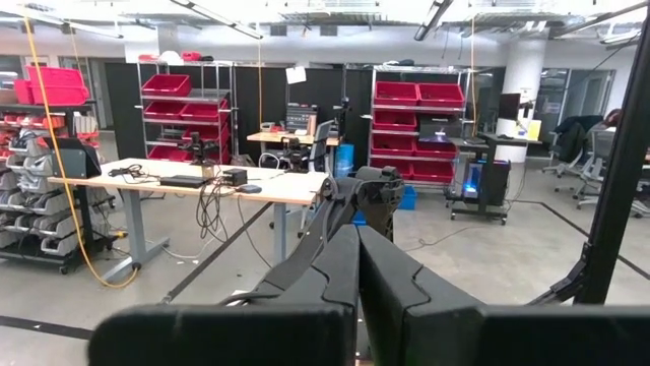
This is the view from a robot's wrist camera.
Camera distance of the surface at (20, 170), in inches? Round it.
Measured from the camera, the surface at (20, 170) is 88 inches away.
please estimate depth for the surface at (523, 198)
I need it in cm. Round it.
The camera sees the surface at (523, 198) at a depth of 476 centimeters.
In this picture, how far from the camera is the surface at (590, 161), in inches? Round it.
Along the camera's viewing axis, the surface at (590, 161) is 178 inches out.
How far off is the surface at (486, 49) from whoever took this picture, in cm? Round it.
The camera is separated from the surface at (486, 49) by 512 centimeters.
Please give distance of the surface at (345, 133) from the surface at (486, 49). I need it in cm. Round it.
Straight-line distance, the surface at (345, 133) to the surface at (486, 49): 267 centimeters.
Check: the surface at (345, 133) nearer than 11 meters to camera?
yes
